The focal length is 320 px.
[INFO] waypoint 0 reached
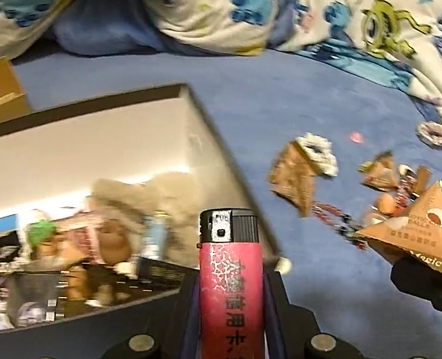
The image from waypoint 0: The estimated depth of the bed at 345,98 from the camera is 545 mm.
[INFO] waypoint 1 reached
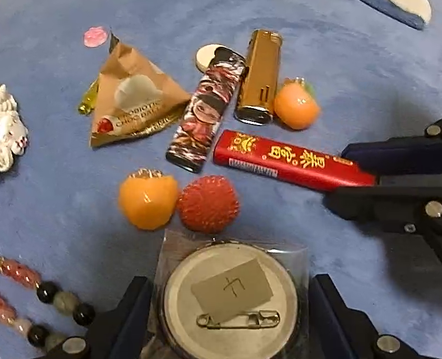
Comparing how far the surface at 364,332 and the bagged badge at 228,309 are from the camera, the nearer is the surface at 364,332.
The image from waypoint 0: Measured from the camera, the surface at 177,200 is 280 mm away.
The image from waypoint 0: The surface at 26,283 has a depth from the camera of 225 mm.
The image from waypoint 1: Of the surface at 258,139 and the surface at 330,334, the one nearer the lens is the surface at 330,334.
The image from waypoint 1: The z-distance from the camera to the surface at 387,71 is 199 mm.
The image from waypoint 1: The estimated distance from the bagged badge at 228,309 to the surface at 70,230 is 77 mm.
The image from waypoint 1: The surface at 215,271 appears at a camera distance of 114 mm.
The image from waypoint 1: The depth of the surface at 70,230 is 130 mm.
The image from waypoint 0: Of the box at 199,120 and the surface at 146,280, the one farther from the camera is the box at 199,120.
